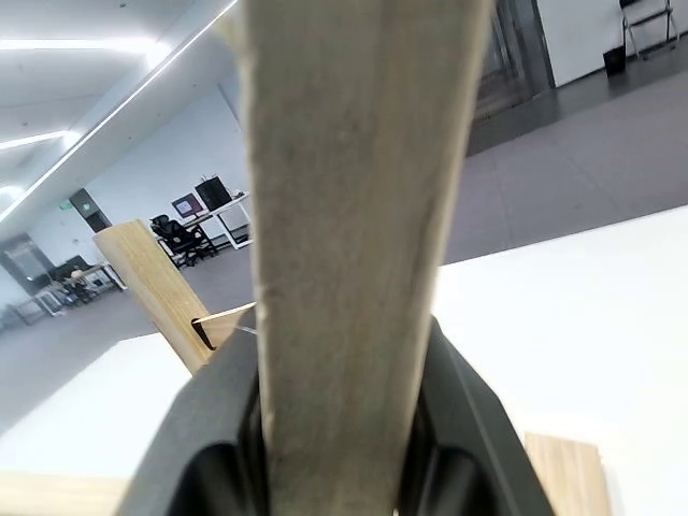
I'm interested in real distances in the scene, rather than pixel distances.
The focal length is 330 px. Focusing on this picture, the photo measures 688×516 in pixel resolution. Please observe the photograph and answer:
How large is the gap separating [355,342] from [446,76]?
41mm

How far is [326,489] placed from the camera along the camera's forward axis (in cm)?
6.2

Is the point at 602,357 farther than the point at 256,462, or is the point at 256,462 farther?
the point at 602,357

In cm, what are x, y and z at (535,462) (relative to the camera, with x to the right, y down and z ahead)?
(10.4, 10.0, 17.6)

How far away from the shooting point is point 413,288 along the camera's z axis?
0.176 ft

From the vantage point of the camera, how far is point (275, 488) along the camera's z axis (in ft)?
0.203

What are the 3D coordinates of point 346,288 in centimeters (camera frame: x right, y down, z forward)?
(0.1, 0.2, 5.3)

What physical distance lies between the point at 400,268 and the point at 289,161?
2.3cm

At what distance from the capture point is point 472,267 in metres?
0.401

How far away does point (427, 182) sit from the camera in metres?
0.047

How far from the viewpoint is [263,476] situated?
0.196 feet

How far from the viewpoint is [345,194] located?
0.048 metres

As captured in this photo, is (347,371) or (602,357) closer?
(347,371)

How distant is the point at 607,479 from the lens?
0.550 feet

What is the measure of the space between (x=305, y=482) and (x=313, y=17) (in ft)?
0.241

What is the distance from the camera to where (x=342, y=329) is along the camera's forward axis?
0.182 feet

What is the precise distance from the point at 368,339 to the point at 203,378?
0.103 ft

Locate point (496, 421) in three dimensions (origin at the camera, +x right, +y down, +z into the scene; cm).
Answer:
(2.7, 2.5, 5.7)
